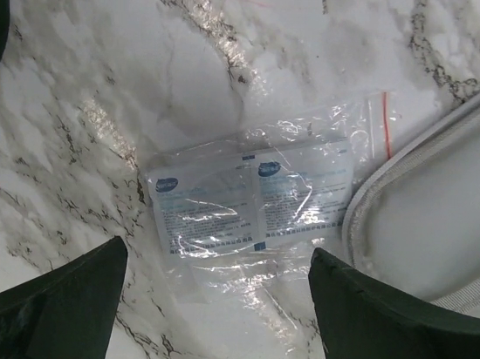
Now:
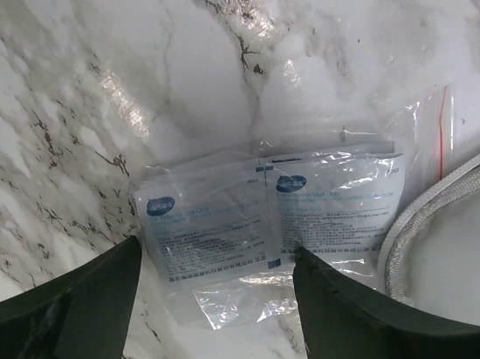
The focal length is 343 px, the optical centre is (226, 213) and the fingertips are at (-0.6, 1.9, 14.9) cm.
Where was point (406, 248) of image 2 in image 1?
[362, 218]
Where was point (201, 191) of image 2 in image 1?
[198, 176]
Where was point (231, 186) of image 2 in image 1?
[222, 171]
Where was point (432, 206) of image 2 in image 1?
[380, 183]
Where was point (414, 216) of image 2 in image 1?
[366, 191]
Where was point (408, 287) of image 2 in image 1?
[367, 249]
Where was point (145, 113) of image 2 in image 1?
[151, 116]
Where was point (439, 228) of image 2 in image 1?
[387, 201]
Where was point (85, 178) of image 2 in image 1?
[100, 171]
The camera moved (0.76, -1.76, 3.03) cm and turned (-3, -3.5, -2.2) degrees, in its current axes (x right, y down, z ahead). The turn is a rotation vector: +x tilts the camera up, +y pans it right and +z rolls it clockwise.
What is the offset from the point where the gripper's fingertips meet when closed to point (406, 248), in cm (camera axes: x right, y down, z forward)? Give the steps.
In image 1: (362, 218)
Lens distortion: small
Without the rotation = (362, 218) rotated by (3, 3.5, 2.2) degrees = (387, 206)
Shift in y = 206 - 248 = -42 px
Pixels from centre = 206 - 213 = -7 px
Depth = (focal length · move down - pixels from centre · move ahead) / shift = (343 · (-1.76) - (-7) · 3.03) / (-42) = (-603.68 - (-21.21)) / (-42) = -582.47 / (-42) = 13.9 cm
Right of the camera = (x - centre x) · depth / focal length = (406 - 226) · 13.9 / 343 = 7.3 cm
Down from the camera = (y - centre y) · depth / focal length = (248 - 213) · 13.9 / 343 = 1.4 cm
From the fingertips = (right, down, depth) - fingertips = (7.3, 1.4, 13.9) - (-0.6, 1.9, 14.9) = (7.9, -0.5, -1.0) cm
Would the fingertips close on that exact spot? no
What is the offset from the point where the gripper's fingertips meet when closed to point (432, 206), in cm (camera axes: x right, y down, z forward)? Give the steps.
In image 1: (380, 183)
Lens distortion: small
Without the rotation = (380, 183) rotated by (3, 3.5, 2.2) degrees = (408, 170)
Shift in y = 170 - 206 = -36 px
Pixels from centre = 170 - 213 = -43 px
Depth = (focal length · move down - pixels from centre · move ahead) / shift = (343 · (-1.76) - (-43) · 3.03) / (-36) = (-603.68 - (-130.29)) / (-36) = -473.39 / (-36) = 13.1 cm
Right of the camera = (x - centre x) · depth / focal length = (432 - 226) · 13.1 / 343 = 7.9 cm
Down from the camera = (y - centre y) · depth / focal length = (206 - 213) · 13.1 / 343 = -0.3 cm
From the fingertips = (right, down, depth) - fingertips = (7.9, -0.3, 13.1) - (-0.6, 1.9, 14.9) = (8.5, -2.2, -1.8) cm
Would the fingertips close on that exact spot? no
